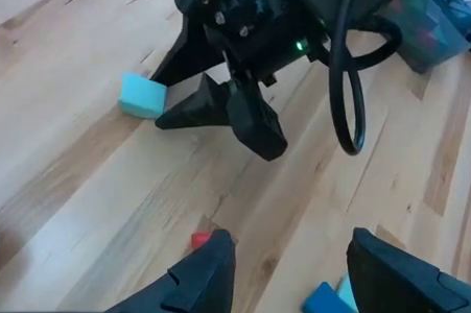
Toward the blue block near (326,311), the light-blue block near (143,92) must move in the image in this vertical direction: down.
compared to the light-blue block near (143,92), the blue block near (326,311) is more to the right in this shot.
